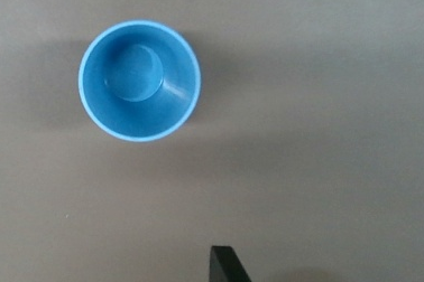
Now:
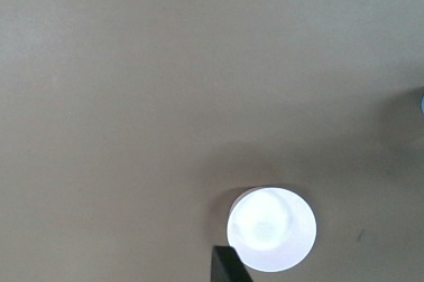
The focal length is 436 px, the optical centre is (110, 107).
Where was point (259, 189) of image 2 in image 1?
out of view
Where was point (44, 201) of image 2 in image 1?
out of view
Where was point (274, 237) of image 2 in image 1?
out of view
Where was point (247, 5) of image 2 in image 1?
[341, 76]
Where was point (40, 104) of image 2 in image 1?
[25, 204]
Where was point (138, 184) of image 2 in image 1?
out of view
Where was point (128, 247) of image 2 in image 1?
out of view
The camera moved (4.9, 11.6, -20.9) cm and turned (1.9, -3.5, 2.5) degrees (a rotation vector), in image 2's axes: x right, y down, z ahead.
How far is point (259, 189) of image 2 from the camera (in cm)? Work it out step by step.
Same point in image 1: out of view, so can't triangulate
Depth ≈ 60.0 cm
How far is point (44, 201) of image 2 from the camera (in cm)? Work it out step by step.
Same point in image 1: out of view, so can't triangulate
Depth ≈ 64.9 cm
